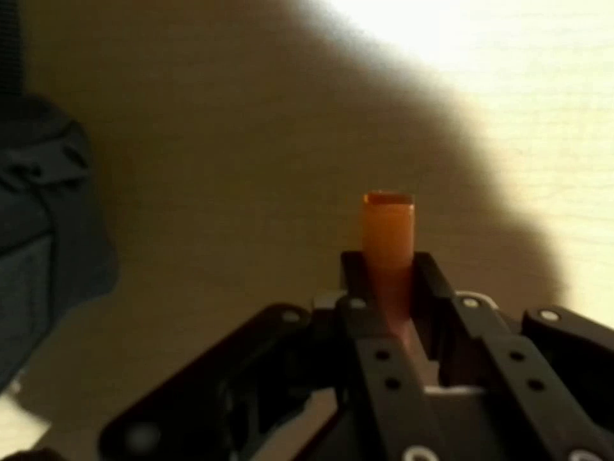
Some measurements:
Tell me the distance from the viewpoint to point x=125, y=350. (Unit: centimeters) 20.2 centimeters
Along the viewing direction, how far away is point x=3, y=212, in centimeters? 9.1 centimeters
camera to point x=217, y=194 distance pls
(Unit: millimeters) 192 millimeters
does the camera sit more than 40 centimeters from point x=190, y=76 No
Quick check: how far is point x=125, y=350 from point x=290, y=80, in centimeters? 13.4 centimeters
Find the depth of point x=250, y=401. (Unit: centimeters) 10.3 centimeters
